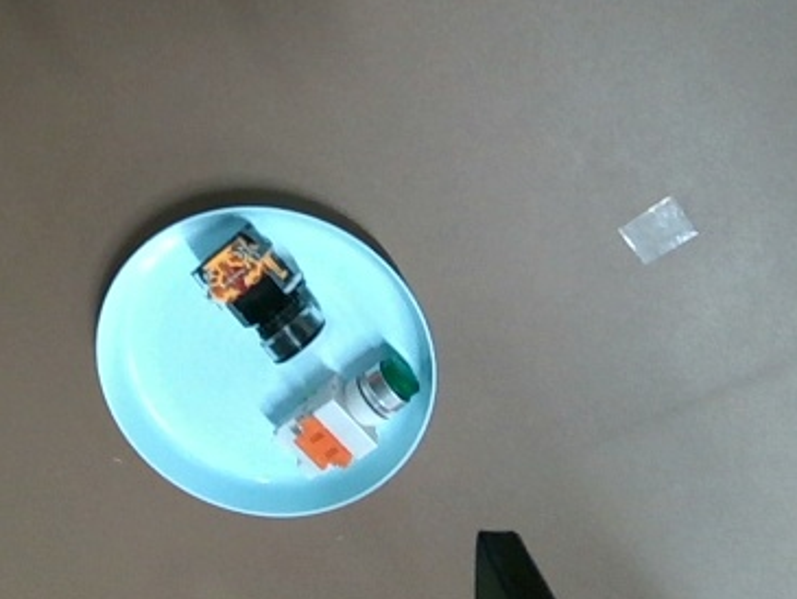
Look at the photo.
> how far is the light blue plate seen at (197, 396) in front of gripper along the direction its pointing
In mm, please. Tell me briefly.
312 millimeters ahead.
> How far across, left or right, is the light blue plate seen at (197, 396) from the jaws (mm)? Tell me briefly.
Looks like 40 millimeters to the left.
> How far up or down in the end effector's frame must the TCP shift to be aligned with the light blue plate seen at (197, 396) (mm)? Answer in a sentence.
Move the gripper 58 millimeters down.
